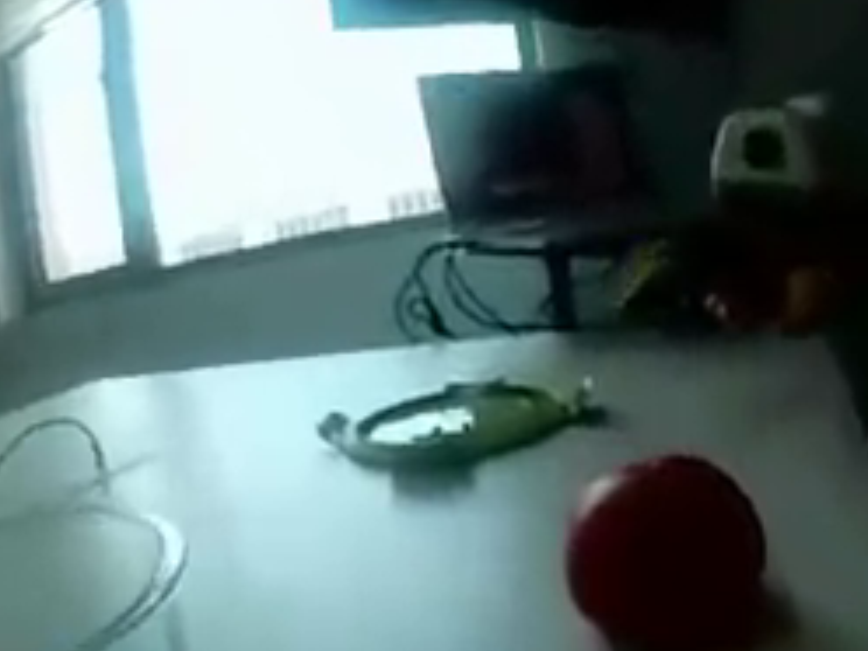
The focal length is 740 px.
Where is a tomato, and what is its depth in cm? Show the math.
Pixel: (670, 540)
Opposite edges: (568, 556), (764, 556)
Size in the image = 764 - 568 = 196 px
Physical size ≈ 6.5 cm
Depth = focal length · physical size / size in the image = 740 · 6.5 / 196 = 24.5 cm
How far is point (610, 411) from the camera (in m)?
0.525
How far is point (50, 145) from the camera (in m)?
1.771
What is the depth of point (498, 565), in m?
0.316
